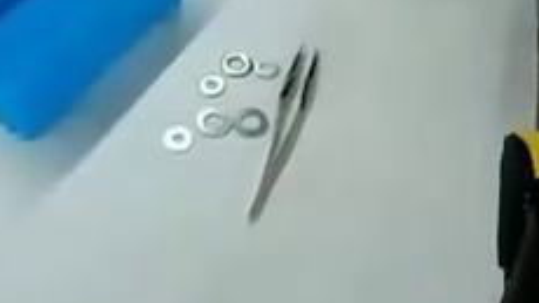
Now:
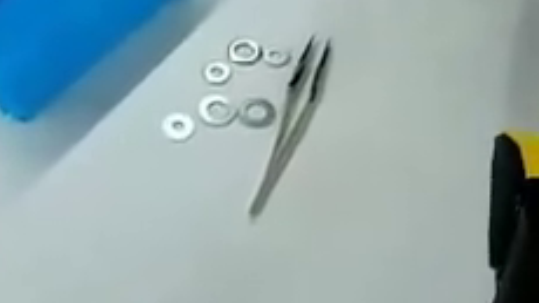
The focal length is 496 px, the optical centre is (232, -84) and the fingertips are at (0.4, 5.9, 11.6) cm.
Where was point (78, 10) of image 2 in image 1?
[78, 33]
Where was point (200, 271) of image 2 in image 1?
[203, 275]
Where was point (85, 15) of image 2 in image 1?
[84, 37]
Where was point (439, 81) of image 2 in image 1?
[425, 85]
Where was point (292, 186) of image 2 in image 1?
[287, 192]
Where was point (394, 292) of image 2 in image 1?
[388, 288]
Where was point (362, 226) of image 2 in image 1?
[354, 227]
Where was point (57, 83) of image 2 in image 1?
[60, 102]
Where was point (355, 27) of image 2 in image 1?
[341, 35]
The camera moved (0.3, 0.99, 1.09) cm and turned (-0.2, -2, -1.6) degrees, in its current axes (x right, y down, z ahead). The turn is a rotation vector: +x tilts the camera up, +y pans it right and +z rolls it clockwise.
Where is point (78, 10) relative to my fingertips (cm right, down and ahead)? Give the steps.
Match in image 1: (78, 33)
Lens distortion: too large to triangulate
Depth by eye ≈ 23.4 cm
Right of the camera ≈ -7.6 cm
Down from the camera ≈ 4.6 cm
From the fingertips = (right, down, depth) − fingertips = (-7.6, 4.6, 23.4) − (0.4, 5.9, 11.6) = (-8.0, -1.3, 11.8) cm
Would closing now pinch that exact spot? no
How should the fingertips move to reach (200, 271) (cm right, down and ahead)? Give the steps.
Match in image 1: (203, 275)
Lens distortion: too large to triangulate
Depth by eye ≈ 16.7 cm
Right of the camera ≈ -1.3 cm
Down from the camera ≈ 14.7 cm
From the fingertips = (right, down, depth) − fingertips = (-1.3, 14.7, 16.7) − (0.4, 5.9, 11.6) = (-1.7, 8.8, 5.1) cm
Would closing now pinch that exact spot? no
